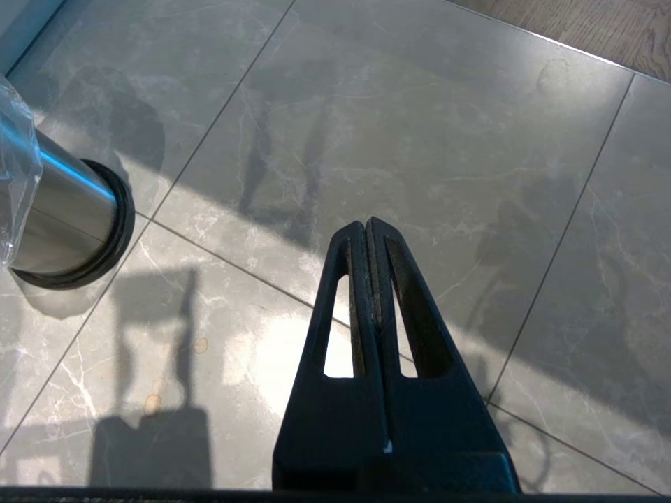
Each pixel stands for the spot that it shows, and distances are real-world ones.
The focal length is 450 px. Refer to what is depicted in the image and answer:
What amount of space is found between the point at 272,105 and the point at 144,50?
0.906ft

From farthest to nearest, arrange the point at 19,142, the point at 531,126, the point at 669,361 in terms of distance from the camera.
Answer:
1. the point at 531,126
2. the point at 669,361
3. the point at 19,142

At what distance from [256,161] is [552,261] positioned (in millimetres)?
497

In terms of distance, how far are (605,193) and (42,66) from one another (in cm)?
101.6

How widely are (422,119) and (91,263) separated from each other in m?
0.590

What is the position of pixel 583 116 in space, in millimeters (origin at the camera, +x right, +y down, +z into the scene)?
(406, -221, 732)

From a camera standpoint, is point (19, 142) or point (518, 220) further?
point (518, 220)

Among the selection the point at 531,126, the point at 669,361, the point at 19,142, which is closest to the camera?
the point at 19,142

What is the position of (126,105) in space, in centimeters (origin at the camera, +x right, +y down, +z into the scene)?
(-37.7, -26.2, 80.0)

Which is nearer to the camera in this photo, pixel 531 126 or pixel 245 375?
pixel 245 375

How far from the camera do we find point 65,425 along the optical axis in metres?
0.671

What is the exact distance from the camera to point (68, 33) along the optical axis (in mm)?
845

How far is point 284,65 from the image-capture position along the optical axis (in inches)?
31.41

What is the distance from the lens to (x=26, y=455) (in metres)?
0.663

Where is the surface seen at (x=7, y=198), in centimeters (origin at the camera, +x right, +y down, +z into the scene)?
(-37.7, -6.0, 50.5)

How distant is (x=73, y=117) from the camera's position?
801 mm

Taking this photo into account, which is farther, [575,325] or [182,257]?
[182,257]

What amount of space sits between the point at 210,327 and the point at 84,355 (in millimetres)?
207

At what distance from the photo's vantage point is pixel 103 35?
2.753 ft

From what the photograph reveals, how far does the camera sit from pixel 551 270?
0.674m

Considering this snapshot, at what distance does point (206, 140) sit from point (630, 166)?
2.278ft

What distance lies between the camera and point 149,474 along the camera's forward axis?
64.4 centimetres

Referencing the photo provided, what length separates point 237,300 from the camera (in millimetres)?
700
